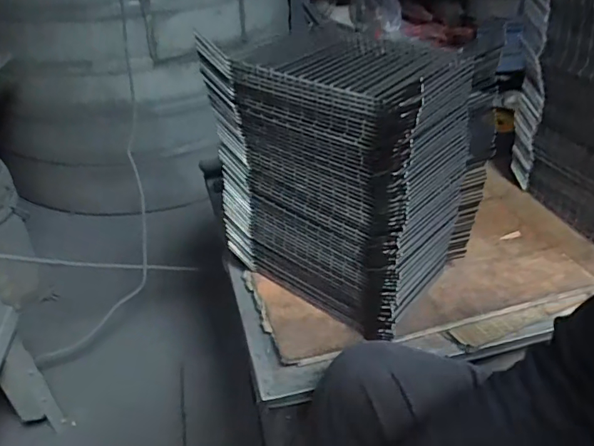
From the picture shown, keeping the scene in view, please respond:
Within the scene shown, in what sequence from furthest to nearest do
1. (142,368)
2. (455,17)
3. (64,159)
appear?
(455,17) > (64,159) > (142,368)

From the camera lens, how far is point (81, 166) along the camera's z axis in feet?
5.138

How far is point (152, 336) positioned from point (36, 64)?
82.2 cm

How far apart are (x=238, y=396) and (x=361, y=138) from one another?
0.723 meters

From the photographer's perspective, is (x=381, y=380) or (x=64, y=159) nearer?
(x=381, y=380)

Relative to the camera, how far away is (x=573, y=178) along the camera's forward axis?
34.04 inches

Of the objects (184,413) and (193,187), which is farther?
(193,187)

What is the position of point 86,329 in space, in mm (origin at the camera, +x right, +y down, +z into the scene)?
(-603, 305, 1432)

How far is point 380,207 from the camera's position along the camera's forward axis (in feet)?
1.790

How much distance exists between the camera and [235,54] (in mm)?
1455

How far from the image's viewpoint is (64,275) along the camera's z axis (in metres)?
1.345

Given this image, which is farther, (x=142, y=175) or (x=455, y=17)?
(x=455, y=17)

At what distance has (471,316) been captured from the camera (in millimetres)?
708

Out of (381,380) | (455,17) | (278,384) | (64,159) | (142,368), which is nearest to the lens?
(381,380)

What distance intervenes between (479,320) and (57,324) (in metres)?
1.165

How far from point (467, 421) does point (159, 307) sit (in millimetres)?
949

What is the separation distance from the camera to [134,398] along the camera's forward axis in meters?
1.106

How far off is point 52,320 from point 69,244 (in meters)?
0.424

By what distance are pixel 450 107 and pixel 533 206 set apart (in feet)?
1.411

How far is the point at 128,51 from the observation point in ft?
4.142

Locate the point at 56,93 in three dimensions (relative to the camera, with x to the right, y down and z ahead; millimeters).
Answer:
(-698, -376, 1451)

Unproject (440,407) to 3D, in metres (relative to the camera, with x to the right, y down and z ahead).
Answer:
(0.134, 0.171, 0.465)

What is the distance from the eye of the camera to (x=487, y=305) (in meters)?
0.726
